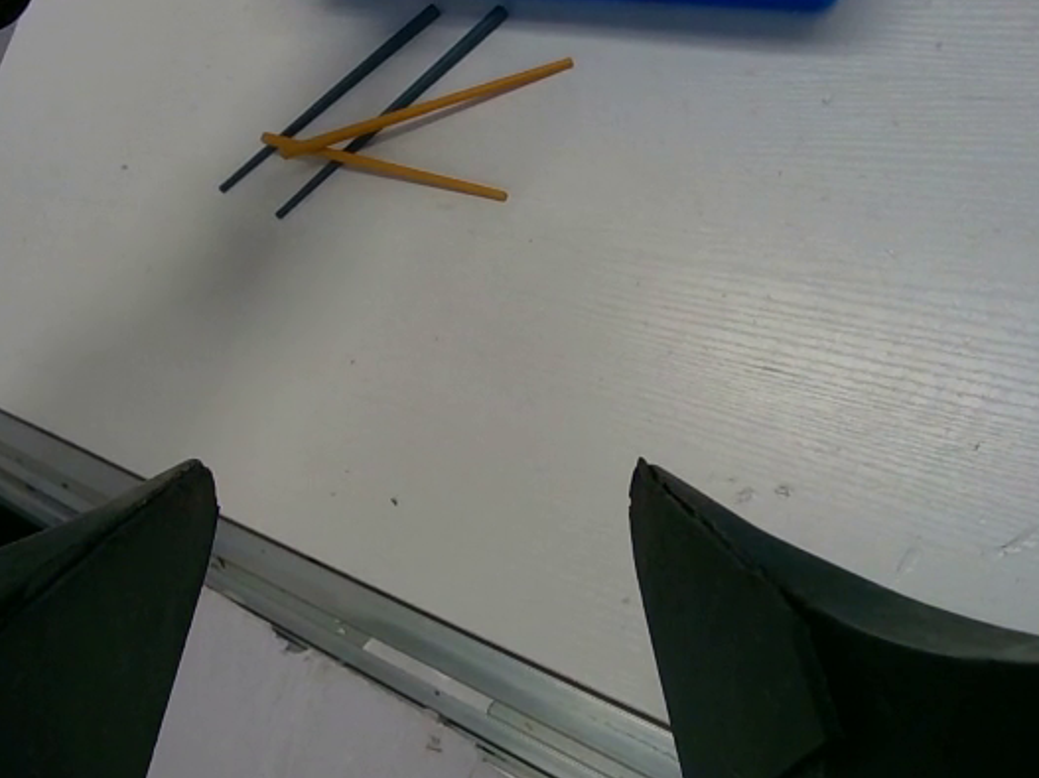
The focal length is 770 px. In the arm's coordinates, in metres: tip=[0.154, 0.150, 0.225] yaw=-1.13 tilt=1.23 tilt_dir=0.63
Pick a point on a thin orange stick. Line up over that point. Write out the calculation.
Thin orange stick: pixel (306, 146)
Spot straight below the gripper: (681, 566)
Gap right in the picture ~ -0.208 m
Gap up in the picture ~ 0.265 m
Picture right, in the arm's axes = (cos(yaw), sin(yaw)) = (cos(-1.13), sin(-1.13)) = (0.427, -0.904)
Picture up, in the arm's axes = (-sin(yaw), cos(yaw)) = (0.904, 0.427)
Move = gap right * picture right + gap up * picture up = -0.208 * (0.427, -0.904) + 0.265 * (0.904, 0.427) = (0.151, 0.301) m
Goal = tip + move = (0.154, 0.150) + (0.151, 0.301) = (0.305, 0.451) m
Distance to move = sqrt(0.151**2 + 0.301**2) = 0.337 m
Lined up already (within 0.02 m)? 0.337 >= 0.02, so no
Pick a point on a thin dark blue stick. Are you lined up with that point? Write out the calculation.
Thin dark blue stick: pixel (499, 14)
Spot straight below the gripper: (681, 566)
Gap right in the picture ~ -0.075 m
Gap up in the picture ~ 0.315 m
Picture right, in the arm's axes = (cos(yaw), sin(yaw)) = (cos(-1.13), sin(-1.13)) = (0.427, -0.904)
Picture up, in the arm's axes = (-sin(yaw), cos(yaw)) = (0.904, 0.427)
Move = gap right * picture right + gap up * picture up = -0.075 * (0.427, -0.904) + 0.315 * (0.904, 0.427) = (0.253, 0.202) m
Goal = tip + move = (0.154, 0.150) + (0.253, 0.202) = (0.407, 0.352) m
Distance to move = sqrt(0.253**2 + 0.202**2) = 0.324 m
Lined up (within 0.02 m)? 0.324 >= 0.02, so no
